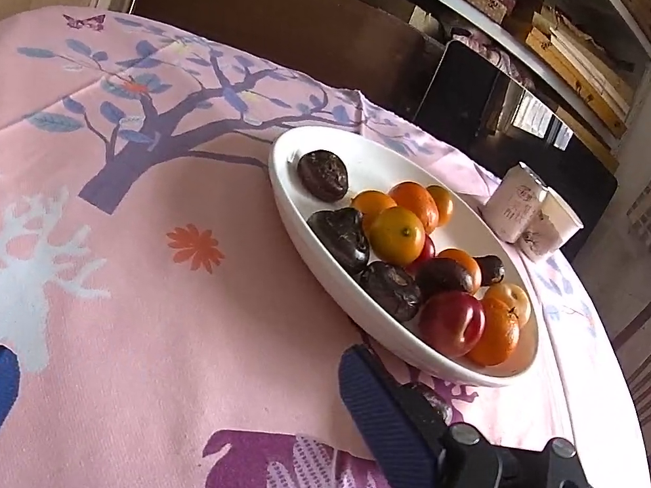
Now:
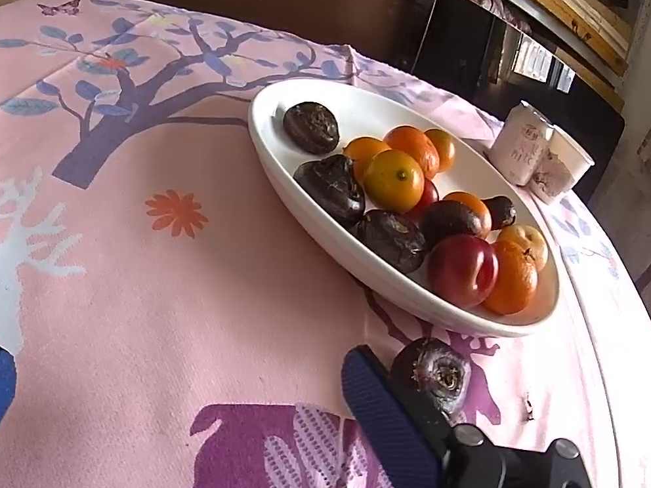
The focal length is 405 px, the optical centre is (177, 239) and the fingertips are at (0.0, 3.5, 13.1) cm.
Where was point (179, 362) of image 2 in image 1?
[193, 389]
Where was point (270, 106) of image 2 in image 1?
[287, 151]
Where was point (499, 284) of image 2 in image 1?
[484, 338]
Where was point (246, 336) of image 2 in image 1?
[254, 369]
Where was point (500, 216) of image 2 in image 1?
[489, 275]
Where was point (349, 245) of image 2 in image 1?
[352, 292]
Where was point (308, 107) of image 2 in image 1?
[322, 155]
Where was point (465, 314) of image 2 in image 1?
[450, 363]
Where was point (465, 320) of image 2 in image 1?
[450, 368]
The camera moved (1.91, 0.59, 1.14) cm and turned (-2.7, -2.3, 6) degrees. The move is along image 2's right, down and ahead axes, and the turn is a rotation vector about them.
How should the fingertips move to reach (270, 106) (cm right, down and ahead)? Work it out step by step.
Match in image 1: (287, 151)
Lens distortion: small
Without the rotation = (287, 151) rotated by (2.7, 2.3, -6) degrees = (295, 117)
Shift in x = 295 - 270 = 25 px
Pixels from centre = 295 - 177 = 118 px
Depth = (focal length * move right - pixels from centre * move ahead) / shift = (405 * 1.91 - 118 * 1.14) / 25 = (773.55 - 134.52) / 25 = 639.03 / 25 = 25.6 cm
Right of the camera: about 6.2 cm
Down from the camera: about -8.9 cm
From the fingertips = (right, down, depth) - fingertips = (6.2, -8.9, 25.6) - (0.0, 3.5, 13.1) = (6.2, -12.4, 12.5) cm
If I closed now, would that point be between the fingertips? no
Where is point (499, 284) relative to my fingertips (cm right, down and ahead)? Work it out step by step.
Match in image 1: (484, 338)
Lens distortion: too large to triangulate
Depth by eye: about 17.0 cm
Right of the camera: about 17.8 cm
Down from the camera: about 2.5 cm
From the fingertips = (right, down, depth) - fingertips = (17.8, 2.5, 17.0) - (0.0, 3.5, 13.1) = (17.8, -1.0, 3.9) cm
If I closed now, would that point be between the fingertips? no
